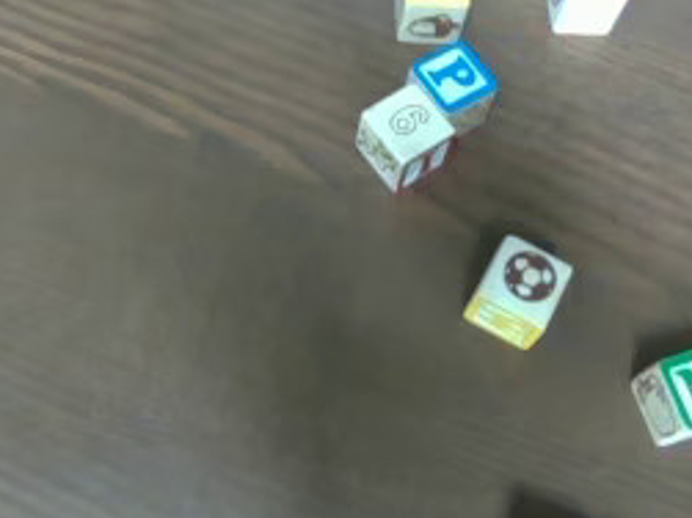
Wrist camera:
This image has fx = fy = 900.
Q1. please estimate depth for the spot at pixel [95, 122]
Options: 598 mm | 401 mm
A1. 401 mm

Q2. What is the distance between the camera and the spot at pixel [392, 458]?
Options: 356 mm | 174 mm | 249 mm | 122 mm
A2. 356 mm

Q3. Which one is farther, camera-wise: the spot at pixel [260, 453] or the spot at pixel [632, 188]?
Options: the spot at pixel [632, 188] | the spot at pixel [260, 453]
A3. the spot at pixel [632, 188]

